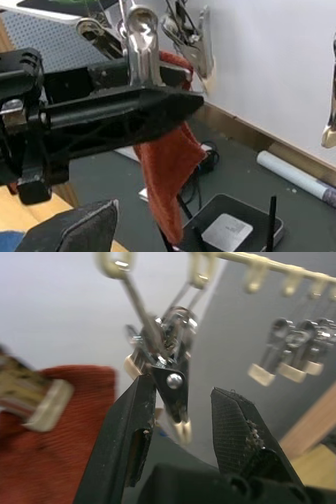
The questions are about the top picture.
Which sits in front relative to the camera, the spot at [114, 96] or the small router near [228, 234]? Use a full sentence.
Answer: In the depth comparison of the spot at [114, 96] and the small router near [228, 234], the closer one is the spot at [114, 96].
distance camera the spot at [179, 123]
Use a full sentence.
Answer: The depth of the spot at [179, 123] is 0.215 meters.
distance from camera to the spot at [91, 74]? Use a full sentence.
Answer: The camera sees the spot at [91, 74] at a depth of 0.244 meters.
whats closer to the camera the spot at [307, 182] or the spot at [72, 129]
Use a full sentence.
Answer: Of the spot at [307, 182] and the spot at [72, 129], nearest the camera position is the spot at [72, 129].
